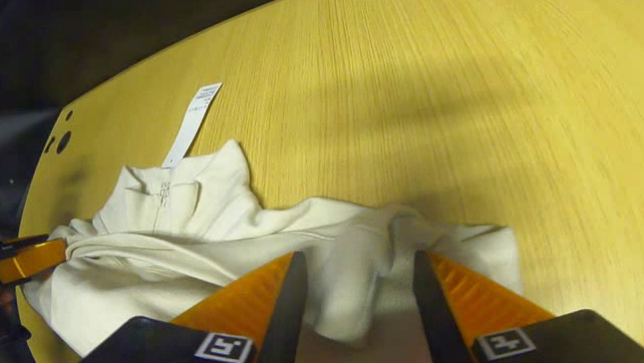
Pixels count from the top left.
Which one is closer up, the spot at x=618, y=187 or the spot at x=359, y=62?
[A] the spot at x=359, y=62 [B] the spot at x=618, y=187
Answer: [B] the spot at x=618, y=187
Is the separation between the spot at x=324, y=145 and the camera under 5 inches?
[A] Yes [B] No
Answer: [B] No
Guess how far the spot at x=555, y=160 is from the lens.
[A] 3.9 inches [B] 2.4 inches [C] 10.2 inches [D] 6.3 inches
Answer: [D] 6.3 inches
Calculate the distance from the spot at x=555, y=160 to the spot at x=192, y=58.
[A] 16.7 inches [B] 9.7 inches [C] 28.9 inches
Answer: [A] 16.7 inches
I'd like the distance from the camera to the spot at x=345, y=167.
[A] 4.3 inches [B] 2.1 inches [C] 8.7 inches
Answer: [C] 8.7 inches
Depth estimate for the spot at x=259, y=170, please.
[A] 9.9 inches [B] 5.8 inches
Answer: [A] 9.9 inches
